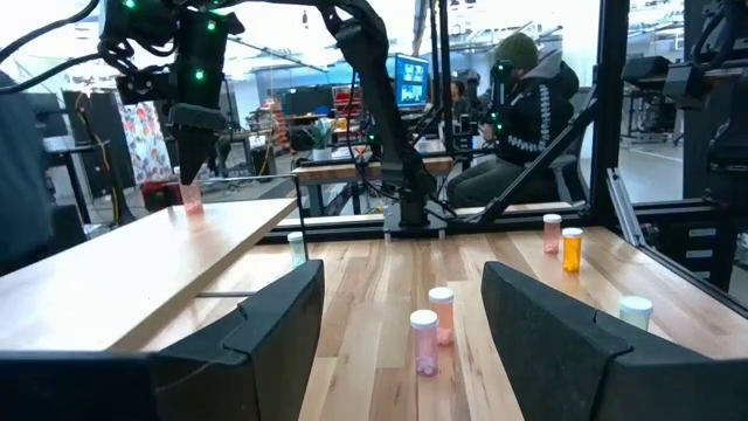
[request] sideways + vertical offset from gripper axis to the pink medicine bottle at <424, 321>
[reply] Move the gripper 3.5 cm to the right and 16.2 cm down.
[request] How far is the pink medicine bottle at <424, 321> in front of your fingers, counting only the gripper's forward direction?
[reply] 20.6 cm.
